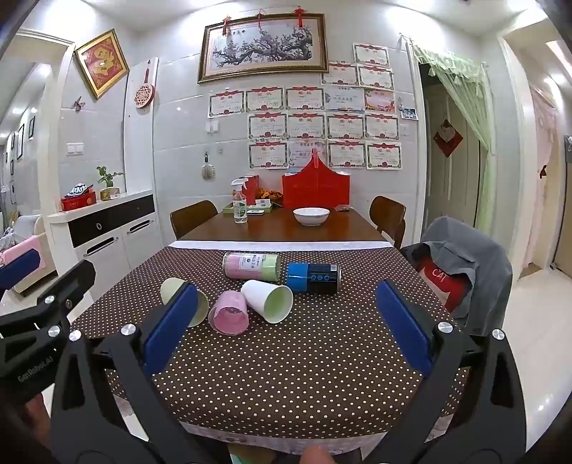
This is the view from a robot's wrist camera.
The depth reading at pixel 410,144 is 1.34 m.
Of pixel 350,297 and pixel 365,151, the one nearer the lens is pixel 350,297.
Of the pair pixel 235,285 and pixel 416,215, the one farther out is pixel 416,215.
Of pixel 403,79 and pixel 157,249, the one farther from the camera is pixel 157,249.
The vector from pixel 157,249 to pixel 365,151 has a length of 1.81 m.
